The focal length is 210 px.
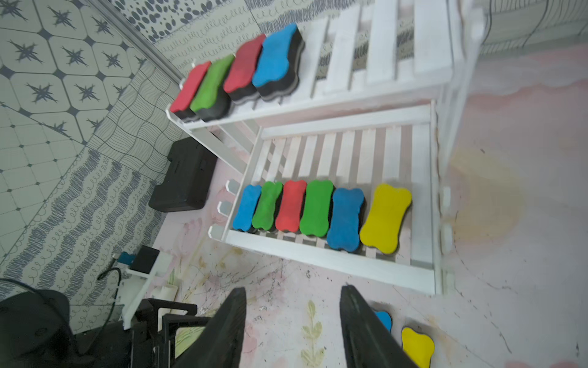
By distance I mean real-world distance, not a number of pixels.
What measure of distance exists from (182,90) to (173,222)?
0.518 metres

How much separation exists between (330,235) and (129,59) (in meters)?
0.767

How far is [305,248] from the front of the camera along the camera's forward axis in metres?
0.261

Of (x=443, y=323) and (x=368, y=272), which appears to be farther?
(x=443, y=323)

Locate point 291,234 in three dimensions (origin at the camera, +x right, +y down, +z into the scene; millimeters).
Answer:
(1, 71, 290)

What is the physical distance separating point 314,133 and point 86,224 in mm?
645

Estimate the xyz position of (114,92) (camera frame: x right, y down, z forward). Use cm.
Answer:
(-50.8, -23.5, 59.0)

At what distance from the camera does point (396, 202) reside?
0.741ft

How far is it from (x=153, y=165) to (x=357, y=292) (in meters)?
0.776

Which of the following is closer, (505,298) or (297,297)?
(505,298)

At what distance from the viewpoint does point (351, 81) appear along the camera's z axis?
6.24 inches

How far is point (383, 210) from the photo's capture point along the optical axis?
0.747 feet

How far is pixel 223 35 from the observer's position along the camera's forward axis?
55.4 centimetres

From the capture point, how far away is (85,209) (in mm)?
545

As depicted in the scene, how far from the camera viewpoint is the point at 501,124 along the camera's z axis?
1.135ft

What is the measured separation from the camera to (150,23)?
0.582m

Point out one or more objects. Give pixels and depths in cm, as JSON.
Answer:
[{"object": "yellow eraser", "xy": [385, 218], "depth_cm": 22.4}, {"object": "blue eraser", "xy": [345, 220], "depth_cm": 24.2}, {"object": "shelf", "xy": [421, 197], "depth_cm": 23.4}]

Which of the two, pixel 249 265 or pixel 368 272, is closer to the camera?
pixel 368 272
